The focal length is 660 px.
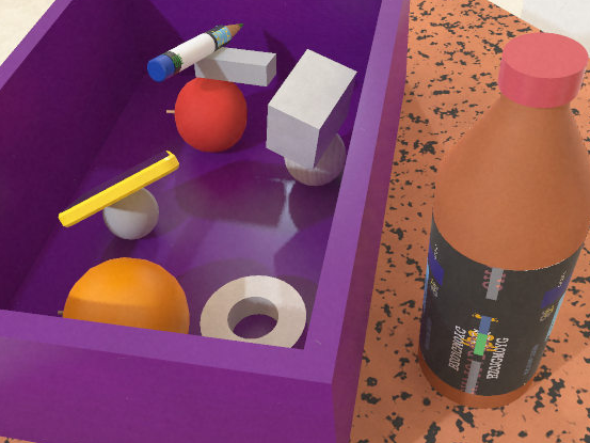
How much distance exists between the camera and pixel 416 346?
0.41 m

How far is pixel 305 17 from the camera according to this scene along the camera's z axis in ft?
1.84

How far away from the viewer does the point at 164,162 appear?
340 millimetres

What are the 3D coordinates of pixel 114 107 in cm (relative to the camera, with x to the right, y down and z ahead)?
(-15.9, -10.0, 58.2)

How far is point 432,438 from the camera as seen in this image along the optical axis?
367 mm

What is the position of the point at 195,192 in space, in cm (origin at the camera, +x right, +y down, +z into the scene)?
(-7.8, -2.2, 51.6)

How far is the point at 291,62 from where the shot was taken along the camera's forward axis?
23.41 inches

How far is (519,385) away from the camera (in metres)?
0.36

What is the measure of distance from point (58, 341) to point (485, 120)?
8.06 inches

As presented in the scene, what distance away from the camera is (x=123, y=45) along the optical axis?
58.9cm

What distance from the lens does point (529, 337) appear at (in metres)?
0.33

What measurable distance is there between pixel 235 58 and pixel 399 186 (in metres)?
0.16

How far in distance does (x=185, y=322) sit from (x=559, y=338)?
22.6 cm

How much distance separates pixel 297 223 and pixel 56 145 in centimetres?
19.1

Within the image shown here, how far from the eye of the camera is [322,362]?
0.27 m

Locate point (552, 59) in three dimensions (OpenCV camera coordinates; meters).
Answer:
(0.094, -0.059, 0.247)
